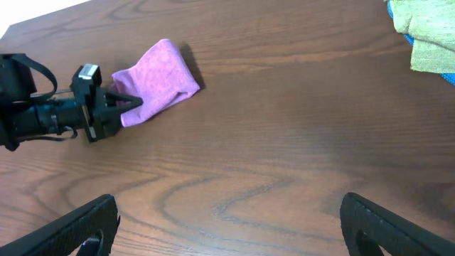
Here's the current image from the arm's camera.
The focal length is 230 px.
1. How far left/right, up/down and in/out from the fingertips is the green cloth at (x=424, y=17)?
0.244 m right / 0.077 m up / 0.244 m forward.
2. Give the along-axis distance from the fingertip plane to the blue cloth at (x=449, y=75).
About 0.210 m.
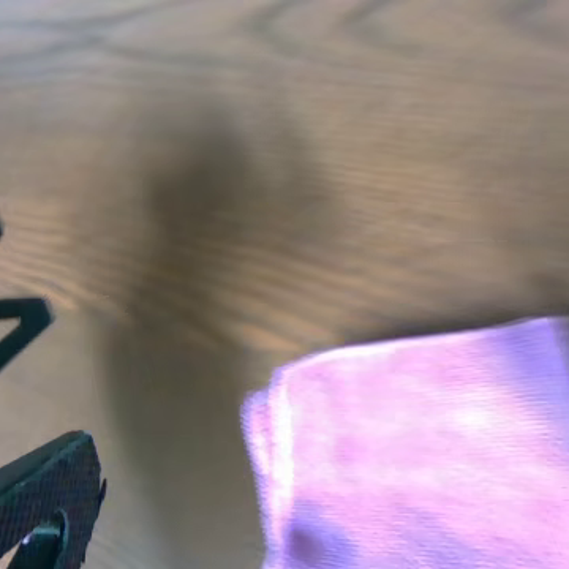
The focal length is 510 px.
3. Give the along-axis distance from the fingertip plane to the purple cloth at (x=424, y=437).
About 0.104 m.
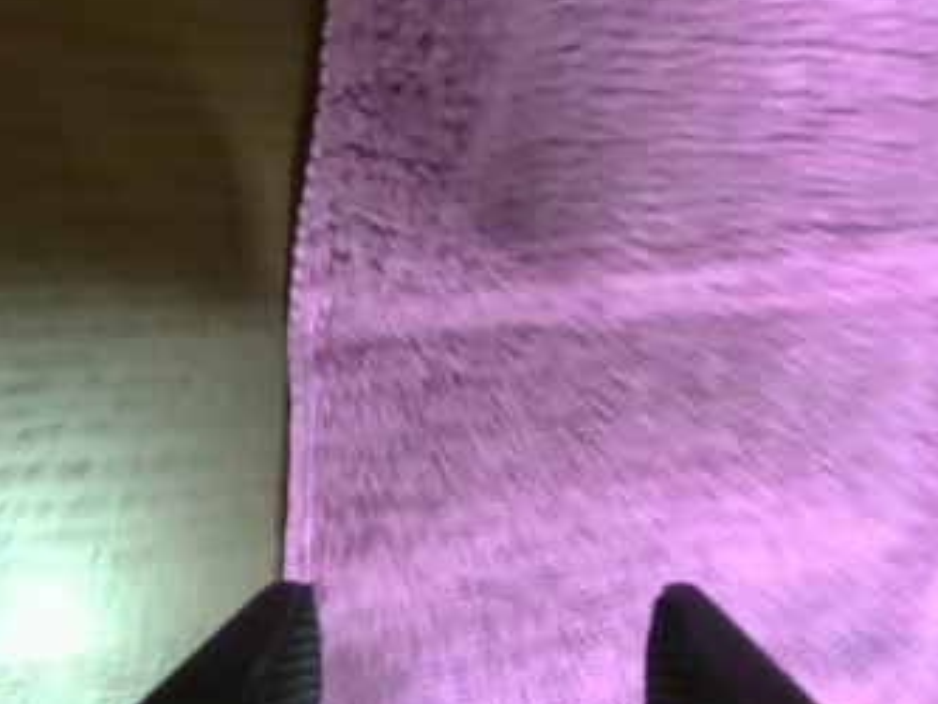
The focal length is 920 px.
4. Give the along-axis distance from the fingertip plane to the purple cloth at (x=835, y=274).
About 0.078 m.
